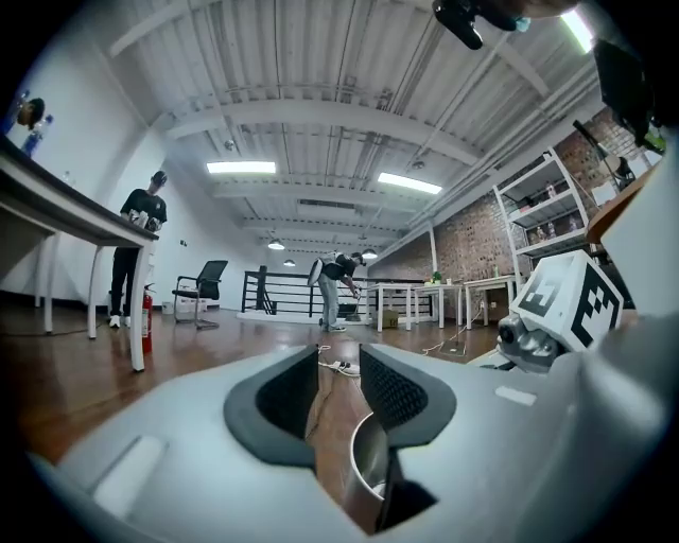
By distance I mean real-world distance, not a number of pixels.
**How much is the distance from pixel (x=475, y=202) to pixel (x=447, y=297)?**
Roughly 2.16m

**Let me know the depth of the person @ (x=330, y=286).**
Roughly 2.49m

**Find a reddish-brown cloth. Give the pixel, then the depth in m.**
Not in view

